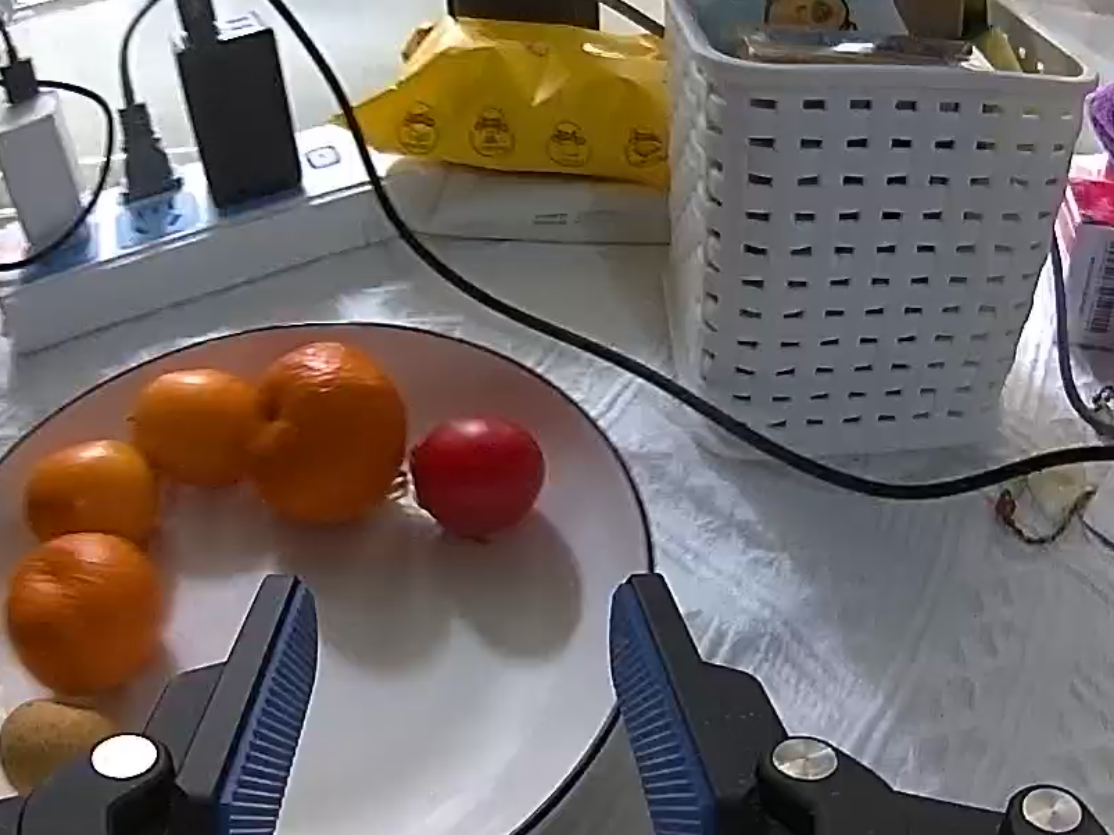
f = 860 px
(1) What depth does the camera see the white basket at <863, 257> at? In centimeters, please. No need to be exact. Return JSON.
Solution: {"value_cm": 18}
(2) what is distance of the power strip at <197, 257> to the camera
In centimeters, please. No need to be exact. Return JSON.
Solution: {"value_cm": 31}
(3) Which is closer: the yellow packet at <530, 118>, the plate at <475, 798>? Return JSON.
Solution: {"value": "plate"}
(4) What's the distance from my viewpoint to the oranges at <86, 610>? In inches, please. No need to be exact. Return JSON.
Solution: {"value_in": 7}
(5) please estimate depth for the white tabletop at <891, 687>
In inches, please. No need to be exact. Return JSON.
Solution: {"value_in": 7}
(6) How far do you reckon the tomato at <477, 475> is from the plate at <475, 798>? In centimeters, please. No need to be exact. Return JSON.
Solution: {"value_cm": 7}
